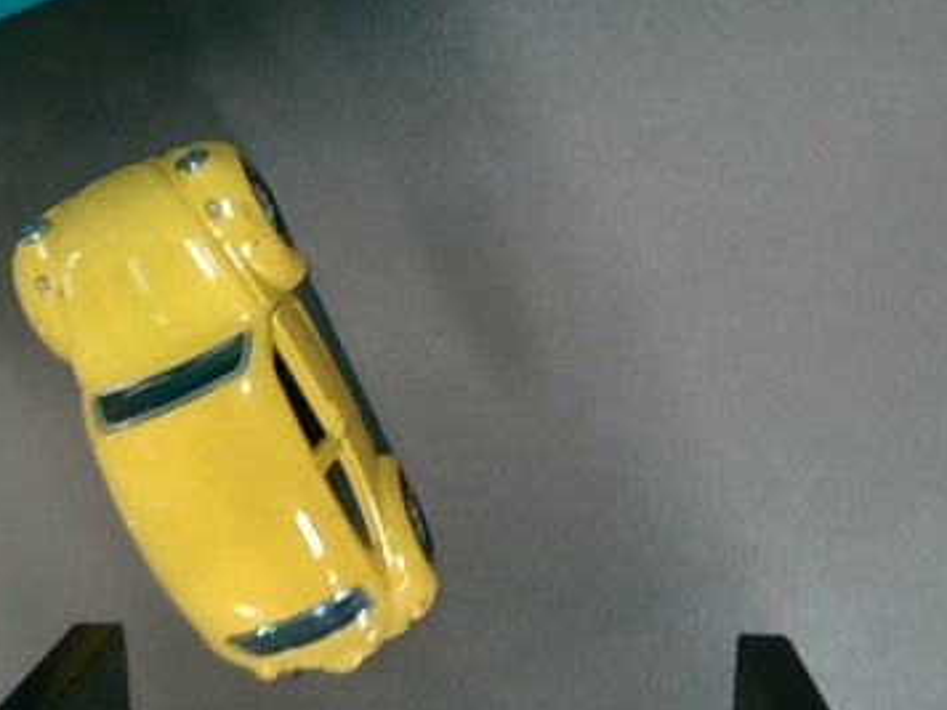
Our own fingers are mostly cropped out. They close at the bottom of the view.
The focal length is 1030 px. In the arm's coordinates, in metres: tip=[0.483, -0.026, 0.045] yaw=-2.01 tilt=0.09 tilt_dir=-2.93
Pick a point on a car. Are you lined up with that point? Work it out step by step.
Car: at (224, 453)
Where the gripper would land: (434, 587)
Offset right in the picture ~ -0.034 m
Offset up in the picture ~ 0.036 m
Picture right, in the arm's axes = (cos(yaw), sin(yaw)) = (cos(-2.01), sin(-2.01)) = (-0.425, -0.905)
Picture up, in the arm's axes = (-sin(yaw), cos(yaw)) = (0.905, -0.425)
Move = offset right * picture right + offset up * picture up = -0.034 * (-0.425, -0.905) + 0.036 * (0.905, -0.425) = (0.047, 0.015) m
Goal = tip + move = (0.483, -0.026) + (0.047, 0.015) = (0.530, -0.011) m
Distance to move = sqrt(0.047**2 + 0.015**2) = 0.049 m
Lined up (within 0.02 m)? 0.049 >= 0.02, so no
